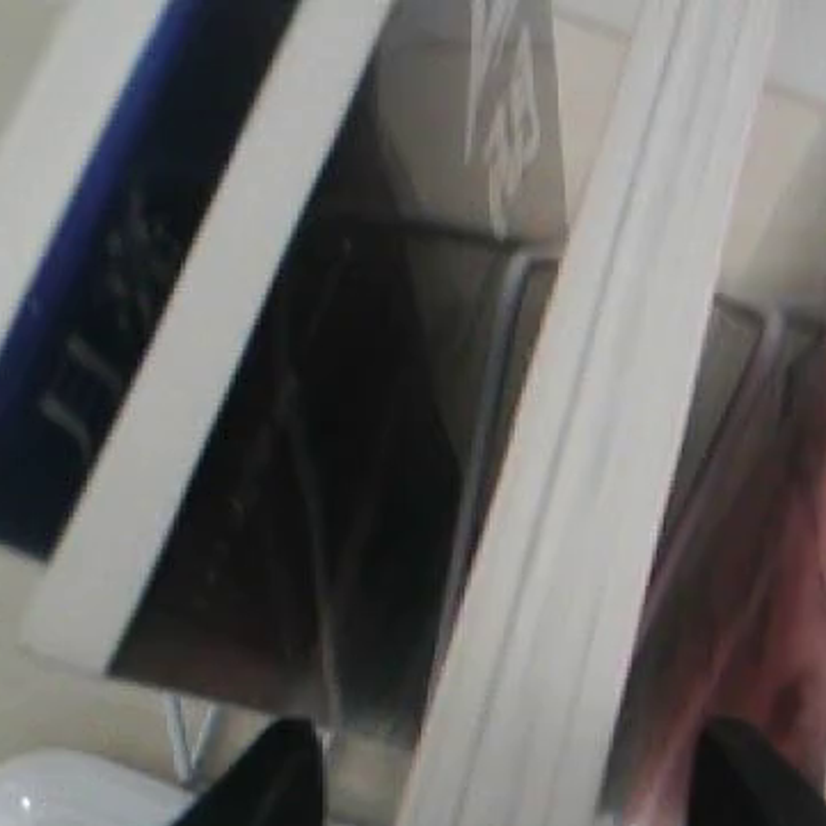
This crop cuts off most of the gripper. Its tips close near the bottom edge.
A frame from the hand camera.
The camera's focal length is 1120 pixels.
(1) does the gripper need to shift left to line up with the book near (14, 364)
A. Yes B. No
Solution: A. Yes
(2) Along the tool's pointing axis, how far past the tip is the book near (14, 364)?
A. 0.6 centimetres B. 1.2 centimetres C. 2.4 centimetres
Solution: C. 2.4 centimetres
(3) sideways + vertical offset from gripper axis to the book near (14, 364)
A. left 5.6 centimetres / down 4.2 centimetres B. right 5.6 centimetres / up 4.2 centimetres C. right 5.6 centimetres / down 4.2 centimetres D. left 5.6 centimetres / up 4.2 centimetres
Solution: D. left 5.6 centimetres / up 4.2 centimetres
